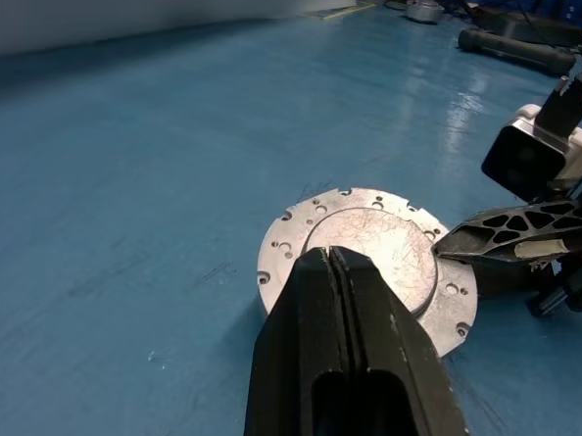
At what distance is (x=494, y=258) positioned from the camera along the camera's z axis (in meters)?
0.170

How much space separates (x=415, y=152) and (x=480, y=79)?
0.323 m

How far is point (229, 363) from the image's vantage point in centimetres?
16.8

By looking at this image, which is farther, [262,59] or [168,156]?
[262,59]

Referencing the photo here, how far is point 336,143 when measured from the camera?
1.172ft

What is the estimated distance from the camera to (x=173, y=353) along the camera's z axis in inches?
6.67

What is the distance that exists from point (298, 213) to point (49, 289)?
130mm

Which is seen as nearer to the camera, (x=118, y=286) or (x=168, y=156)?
(x=118, y=286)

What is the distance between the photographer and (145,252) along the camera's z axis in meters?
0.218

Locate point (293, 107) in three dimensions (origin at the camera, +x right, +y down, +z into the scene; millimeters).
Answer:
(3, -118, 414)

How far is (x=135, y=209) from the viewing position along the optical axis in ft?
0.815

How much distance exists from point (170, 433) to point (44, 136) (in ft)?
0.882

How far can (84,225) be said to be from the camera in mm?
230

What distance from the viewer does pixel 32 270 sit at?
0.198 meters

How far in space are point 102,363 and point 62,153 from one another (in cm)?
19.5

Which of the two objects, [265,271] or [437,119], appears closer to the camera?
[265,271]

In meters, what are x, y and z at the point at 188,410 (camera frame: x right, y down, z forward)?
(-0.040, 0.076, 0.150)

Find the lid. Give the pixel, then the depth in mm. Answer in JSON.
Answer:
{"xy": [369, 245], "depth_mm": 152}
